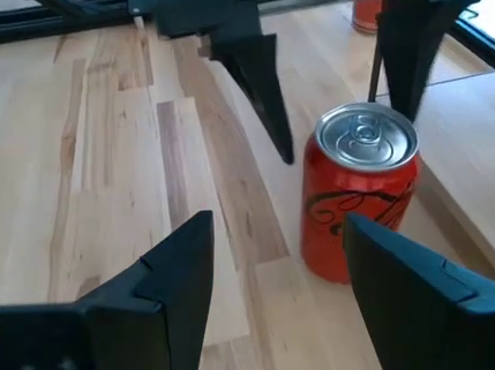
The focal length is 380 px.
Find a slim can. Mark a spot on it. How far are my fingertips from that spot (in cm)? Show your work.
Where the fingertips would meet: pixel (288, 228), depth ≈ 10.9 cm
Slim can: pixel (362, 167), depth ≈ 19.4 cm
Ahead = object depth − fingertip depth = 19.4 − 10.9 = 8.5 cm
Right of the fingertips ≈ 4.7 cm
Down from the fingertips ≈ -1.7 cm
Distance = √(ahead² + right² + down²) = √(8.5² + 4.7² + (-1.7)²) = 9.9 cm
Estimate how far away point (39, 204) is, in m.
0.338
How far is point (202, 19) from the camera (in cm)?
16.3
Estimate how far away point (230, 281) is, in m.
0.280
